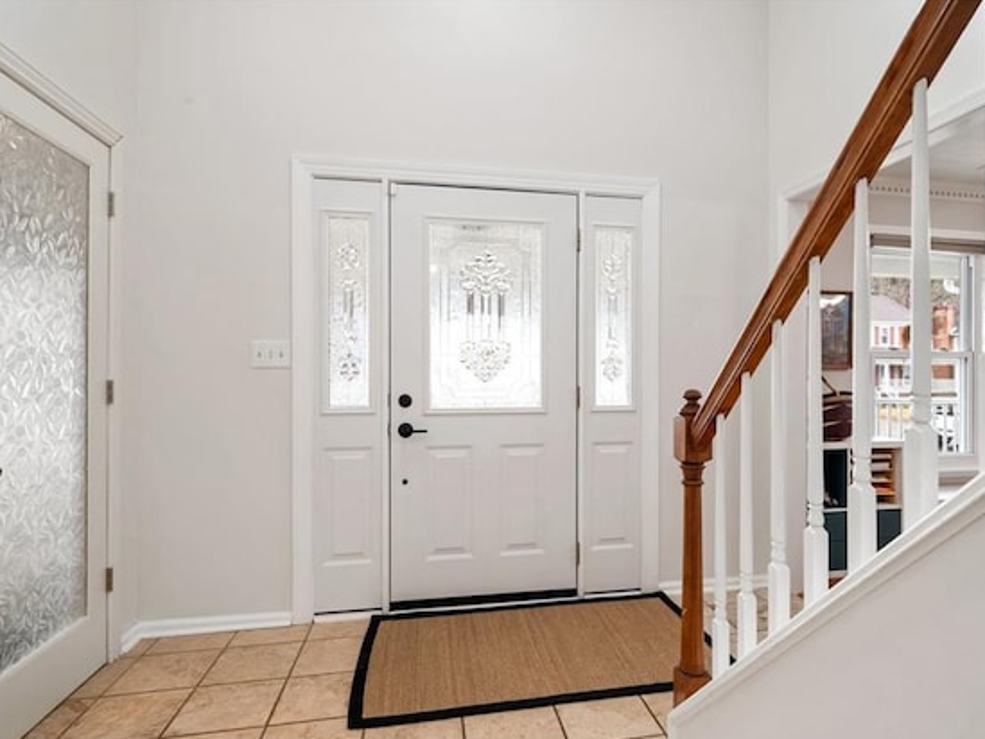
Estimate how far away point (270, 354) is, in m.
2.555
